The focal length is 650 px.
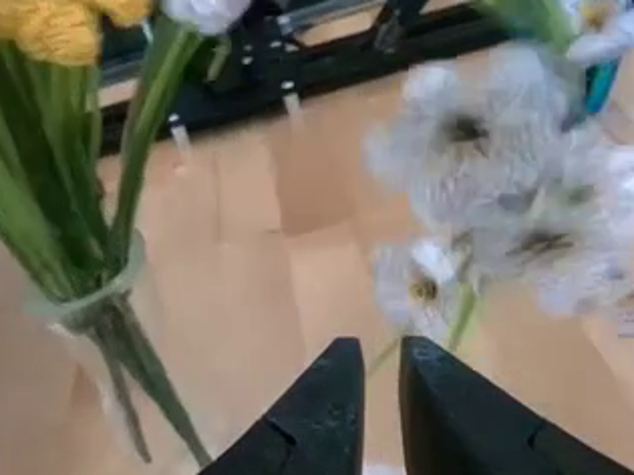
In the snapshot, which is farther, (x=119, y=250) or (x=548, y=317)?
(x=548, y=317)

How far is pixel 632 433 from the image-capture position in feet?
0.94

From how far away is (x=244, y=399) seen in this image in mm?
347

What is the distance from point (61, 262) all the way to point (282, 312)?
0.701 feet

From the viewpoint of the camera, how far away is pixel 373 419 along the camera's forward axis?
0.32 m

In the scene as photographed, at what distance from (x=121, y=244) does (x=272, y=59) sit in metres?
0.45

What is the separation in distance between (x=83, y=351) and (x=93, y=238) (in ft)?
0.14

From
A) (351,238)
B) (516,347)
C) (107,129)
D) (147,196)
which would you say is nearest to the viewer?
(516,347)

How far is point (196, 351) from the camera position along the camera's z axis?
385 mm

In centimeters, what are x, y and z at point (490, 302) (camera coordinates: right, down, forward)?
(9.6, 3.7, 36.5)

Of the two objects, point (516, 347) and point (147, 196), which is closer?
point (516, 347)

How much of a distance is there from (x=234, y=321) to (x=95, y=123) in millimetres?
229

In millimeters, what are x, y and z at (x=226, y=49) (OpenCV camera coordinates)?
(-84, -173, 603)

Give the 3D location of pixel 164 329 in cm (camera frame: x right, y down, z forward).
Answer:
(-9.7, 5.8, 40.6)

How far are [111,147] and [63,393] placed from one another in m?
0.30

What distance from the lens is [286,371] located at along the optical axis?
357 millimetres

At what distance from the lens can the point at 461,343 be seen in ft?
1.13

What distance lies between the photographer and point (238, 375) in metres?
0.36

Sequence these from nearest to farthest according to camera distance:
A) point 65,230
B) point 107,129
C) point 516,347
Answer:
point 65,230 < point 516,347 < point 107,129

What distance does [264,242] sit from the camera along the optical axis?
0.45 metres

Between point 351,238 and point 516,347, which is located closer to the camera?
point 516,347

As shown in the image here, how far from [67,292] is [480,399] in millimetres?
152

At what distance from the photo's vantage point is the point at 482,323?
0.35 metres
